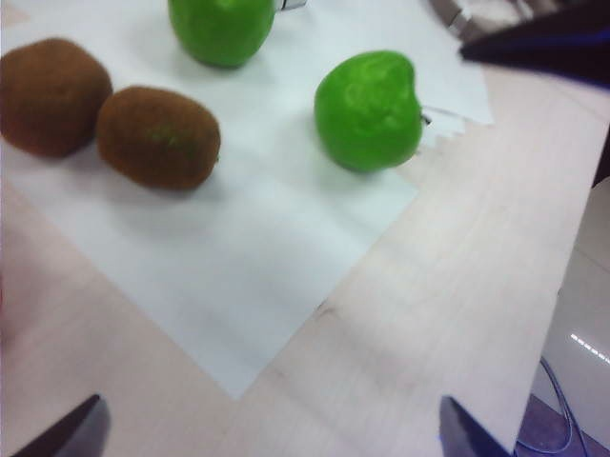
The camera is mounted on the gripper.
Query: The kiwi at (55,88), relative to the gripper: left side or right side?
Result: Left
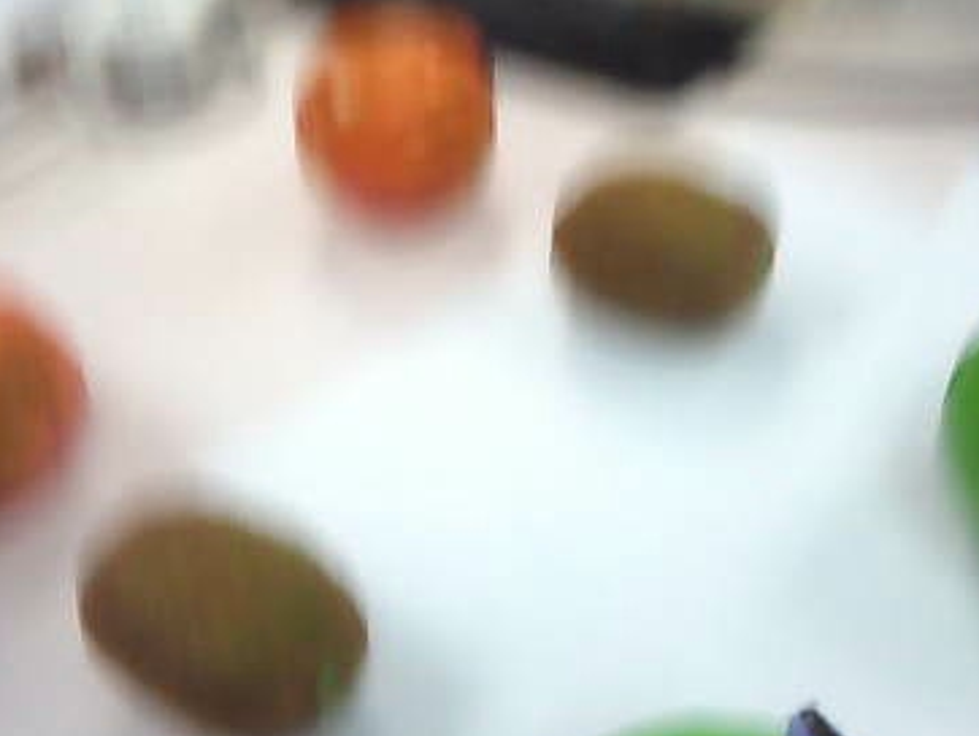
Query: The kiwi at (225,618), relative to the gripper: left side or right side?
Result: Left
